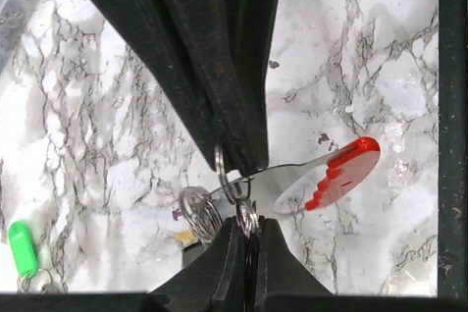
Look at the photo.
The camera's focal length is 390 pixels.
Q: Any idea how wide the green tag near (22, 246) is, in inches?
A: 0.8 inches, roughly.
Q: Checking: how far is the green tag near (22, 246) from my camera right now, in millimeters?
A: Around 316 millimeters.
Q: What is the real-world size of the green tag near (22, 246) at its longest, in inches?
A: Around 2.0 inches long.
